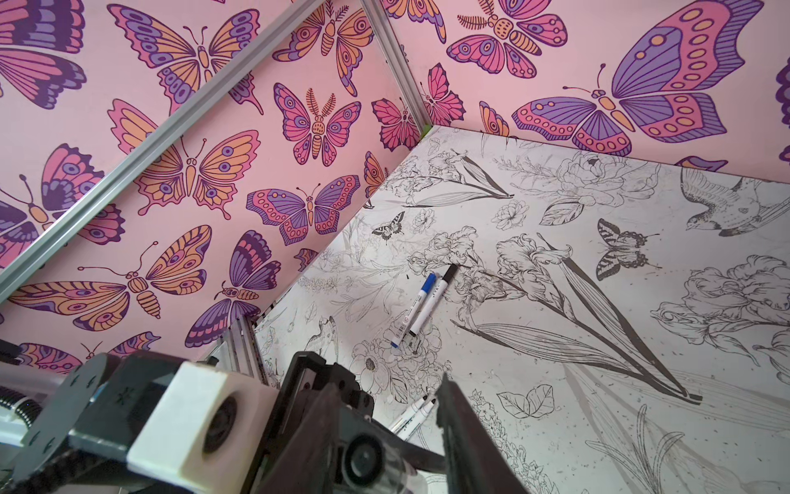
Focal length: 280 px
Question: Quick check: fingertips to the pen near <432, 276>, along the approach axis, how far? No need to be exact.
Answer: About 14 inches

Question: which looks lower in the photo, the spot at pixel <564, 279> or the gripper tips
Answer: The gripper tips

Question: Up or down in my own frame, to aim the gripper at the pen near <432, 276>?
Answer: Down

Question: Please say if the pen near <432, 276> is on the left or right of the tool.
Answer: Right

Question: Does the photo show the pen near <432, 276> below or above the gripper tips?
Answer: Above

